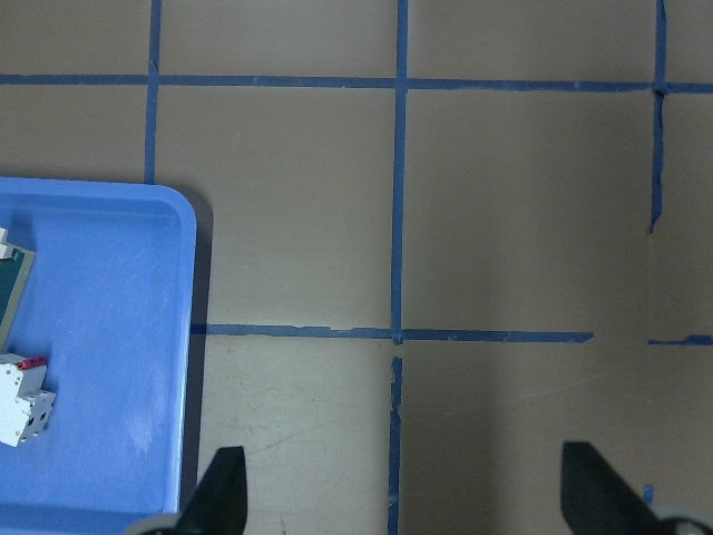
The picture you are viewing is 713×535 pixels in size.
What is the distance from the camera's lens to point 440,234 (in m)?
0.493

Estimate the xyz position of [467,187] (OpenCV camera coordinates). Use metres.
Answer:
(0.101, -0.075, 0.492)

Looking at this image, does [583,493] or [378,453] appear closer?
[583,493]

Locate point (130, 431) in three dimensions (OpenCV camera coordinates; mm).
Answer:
(-221, 159, 493)

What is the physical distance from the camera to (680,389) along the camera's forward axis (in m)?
0.489

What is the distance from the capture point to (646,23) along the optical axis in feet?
1.609

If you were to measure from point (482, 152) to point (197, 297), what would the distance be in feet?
1.006

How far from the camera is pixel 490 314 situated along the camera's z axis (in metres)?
0.492

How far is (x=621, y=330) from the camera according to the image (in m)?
0.490

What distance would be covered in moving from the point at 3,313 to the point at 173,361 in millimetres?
164

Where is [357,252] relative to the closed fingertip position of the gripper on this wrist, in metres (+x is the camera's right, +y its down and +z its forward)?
(-0.016, -0.072, 0.333)

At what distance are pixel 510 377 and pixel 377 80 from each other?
0.311m

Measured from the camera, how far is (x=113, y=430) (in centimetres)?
49.4

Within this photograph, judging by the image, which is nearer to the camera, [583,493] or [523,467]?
[583,493]

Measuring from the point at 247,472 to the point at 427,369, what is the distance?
0.198 meters

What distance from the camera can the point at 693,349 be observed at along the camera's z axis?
0.489m

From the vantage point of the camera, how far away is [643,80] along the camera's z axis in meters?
0.490

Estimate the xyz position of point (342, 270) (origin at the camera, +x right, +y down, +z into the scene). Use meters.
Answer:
(-0.018, 0.004, 0.494)

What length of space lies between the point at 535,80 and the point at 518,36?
46 mm

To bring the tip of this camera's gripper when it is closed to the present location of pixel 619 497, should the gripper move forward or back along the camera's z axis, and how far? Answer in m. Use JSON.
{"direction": "back", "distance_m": 0.046}

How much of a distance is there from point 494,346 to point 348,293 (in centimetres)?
14.8

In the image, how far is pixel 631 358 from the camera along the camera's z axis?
49.0 cm

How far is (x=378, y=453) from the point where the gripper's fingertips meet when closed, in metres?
0.353

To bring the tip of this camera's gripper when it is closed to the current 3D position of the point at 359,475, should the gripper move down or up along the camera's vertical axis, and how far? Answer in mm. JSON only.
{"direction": "down", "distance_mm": 141}
